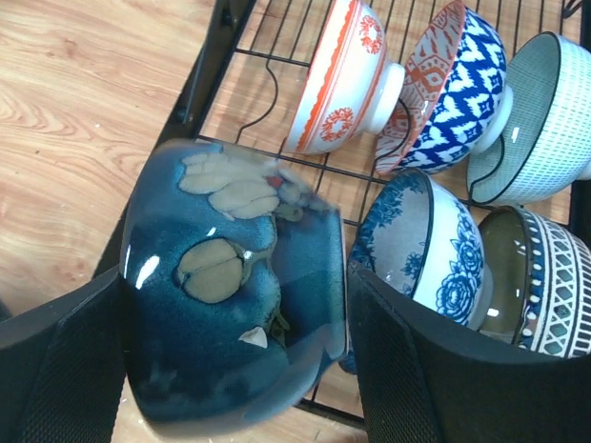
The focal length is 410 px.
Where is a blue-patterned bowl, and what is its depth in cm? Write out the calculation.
Position in the image: (234, 259)
Opposite edges: (125, 290), (344, 283)
Size in the image = √((344 − 125)² + (290 − 283)²) = 219 px
Real size ≈ 6.4 cm
Depth = focal length × real size ÷ size in the image = 410 × 6.4 ÷ 219 = 12.0 cm
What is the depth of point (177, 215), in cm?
11.3
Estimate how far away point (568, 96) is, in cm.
21.5
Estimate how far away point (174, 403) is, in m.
0.110
